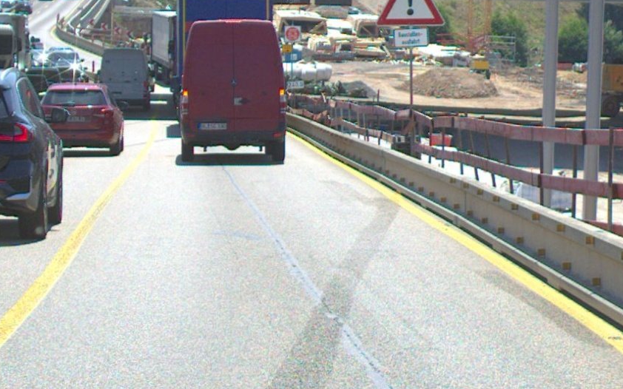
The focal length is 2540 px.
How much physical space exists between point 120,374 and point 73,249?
31.3 feet

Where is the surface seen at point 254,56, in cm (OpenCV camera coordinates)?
(-103, -249, 4607)

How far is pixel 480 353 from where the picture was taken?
14.4m

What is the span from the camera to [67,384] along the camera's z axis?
12.7 metres

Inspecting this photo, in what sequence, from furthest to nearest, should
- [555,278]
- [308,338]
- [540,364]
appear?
[555,278] > [308,338] > [540,364]

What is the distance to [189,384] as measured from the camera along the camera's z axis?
1276 cm

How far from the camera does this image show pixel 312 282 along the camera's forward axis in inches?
748

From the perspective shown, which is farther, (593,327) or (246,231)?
(246,231)

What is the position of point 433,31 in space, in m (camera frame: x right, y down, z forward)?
(2.04, -2.71, 42.30)

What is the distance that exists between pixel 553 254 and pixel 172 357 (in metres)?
7.09

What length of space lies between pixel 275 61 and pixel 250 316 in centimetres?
2979

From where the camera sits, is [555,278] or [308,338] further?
[555,278]

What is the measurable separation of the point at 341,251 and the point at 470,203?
19.2 ft

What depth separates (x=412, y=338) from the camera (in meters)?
15.1

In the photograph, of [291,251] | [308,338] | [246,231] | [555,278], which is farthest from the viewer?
[246,231]

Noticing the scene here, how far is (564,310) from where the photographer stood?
1681cm

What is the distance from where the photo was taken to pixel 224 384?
1269 centimetres

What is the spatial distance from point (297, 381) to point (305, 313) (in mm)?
3799

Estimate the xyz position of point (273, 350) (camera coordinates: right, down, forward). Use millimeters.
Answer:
(-218, 891, 14580)

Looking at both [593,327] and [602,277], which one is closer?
[593,327]

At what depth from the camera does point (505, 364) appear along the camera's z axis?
13.8m

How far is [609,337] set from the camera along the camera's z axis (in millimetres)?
15064

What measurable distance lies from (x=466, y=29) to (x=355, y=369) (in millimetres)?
29186
